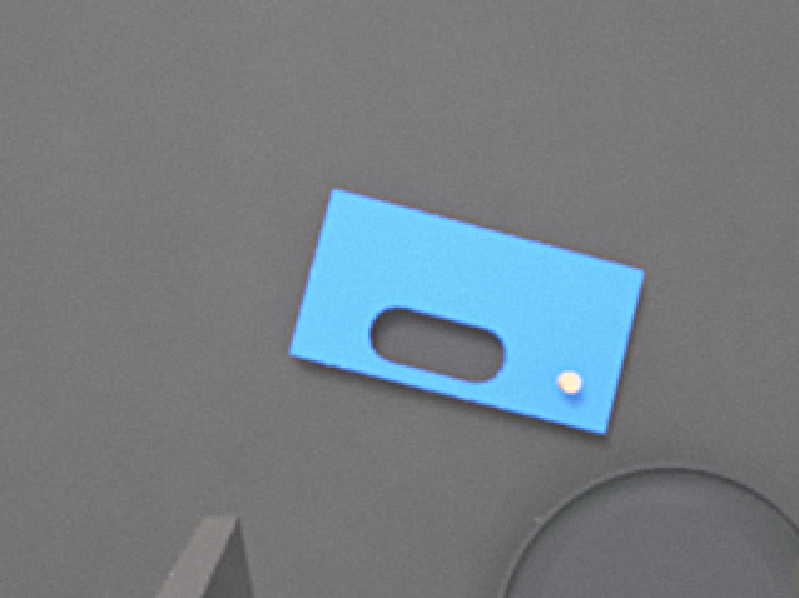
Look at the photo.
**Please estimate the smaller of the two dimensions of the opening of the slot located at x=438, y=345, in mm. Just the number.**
27

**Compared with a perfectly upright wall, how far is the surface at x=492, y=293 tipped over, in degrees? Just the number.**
90

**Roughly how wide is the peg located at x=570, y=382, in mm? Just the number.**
9

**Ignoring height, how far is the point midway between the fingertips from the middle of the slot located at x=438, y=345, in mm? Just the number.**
45

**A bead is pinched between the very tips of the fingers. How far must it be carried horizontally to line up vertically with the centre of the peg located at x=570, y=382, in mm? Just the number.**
59

